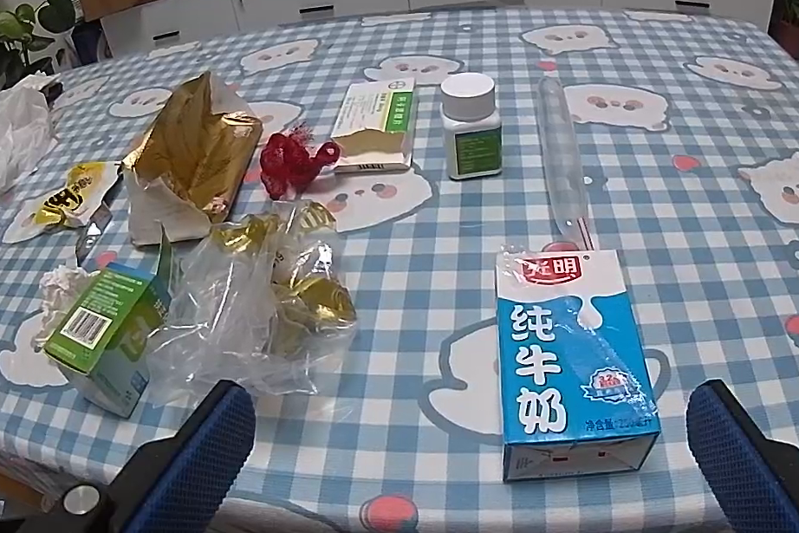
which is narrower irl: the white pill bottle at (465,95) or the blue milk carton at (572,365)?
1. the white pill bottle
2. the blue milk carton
1
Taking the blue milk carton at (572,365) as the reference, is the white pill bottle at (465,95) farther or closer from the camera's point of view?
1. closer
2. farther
2
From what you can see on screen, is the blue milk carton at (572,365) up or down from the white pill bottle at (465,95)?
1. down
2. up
1
